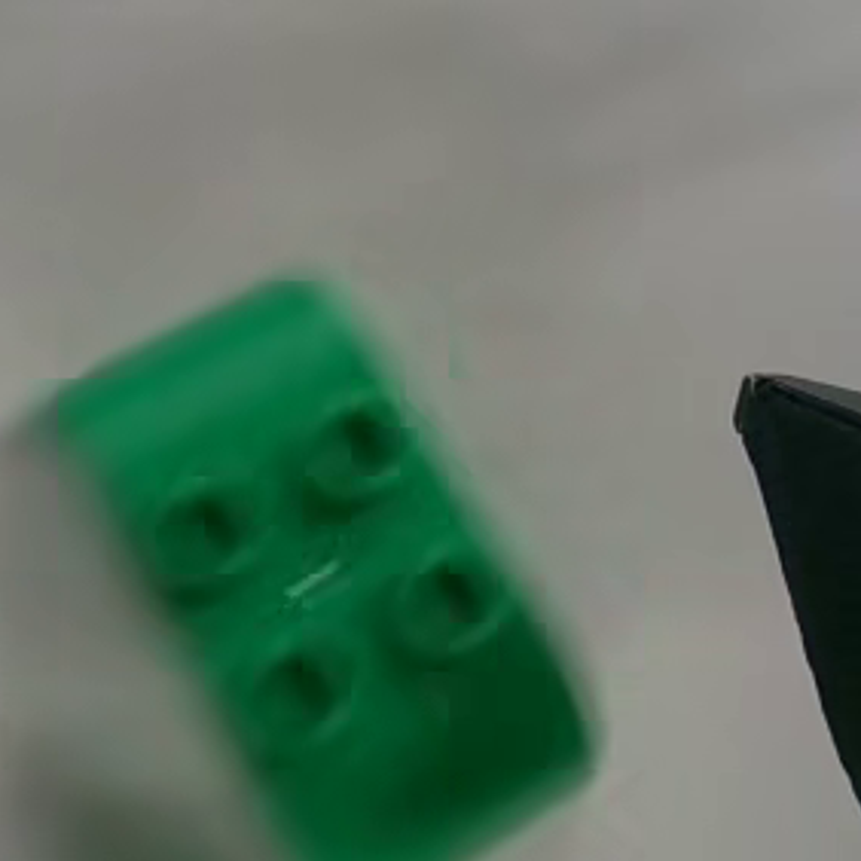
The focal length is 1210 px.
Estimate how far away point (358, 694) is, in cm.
11.6
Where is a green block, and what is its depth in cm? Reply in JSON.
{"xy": [380, 664], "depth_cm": 11.7}
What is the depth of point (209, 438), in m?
0.125
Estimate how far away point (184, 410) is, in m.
0.127
